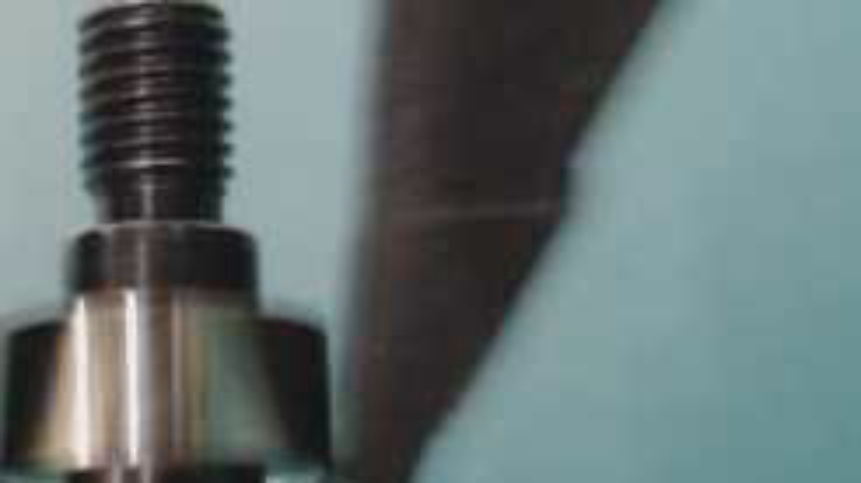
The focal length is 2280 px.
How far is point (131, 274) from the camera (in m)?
0.154
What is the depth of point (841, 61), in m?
0.243
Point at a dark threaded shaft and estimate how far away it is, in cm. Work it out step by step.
Pixel: (159, 43)
Opposite edges: (82, 105), (225, 105)
Size in the image = 225 - 82 = 143 px
Actual size ~ 1.0 cm
Distance = focal length * actual size / size in the image = 2280 * 1.0 / 143 = 15.9 cm
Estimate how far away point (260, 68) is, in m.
0.242
